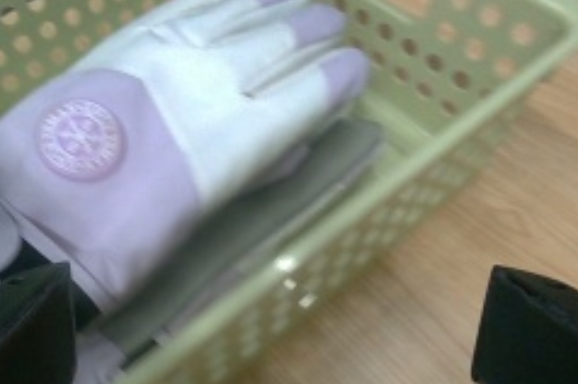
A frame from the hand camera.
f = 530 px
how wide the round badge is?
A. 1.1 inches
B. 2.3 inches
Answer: A.
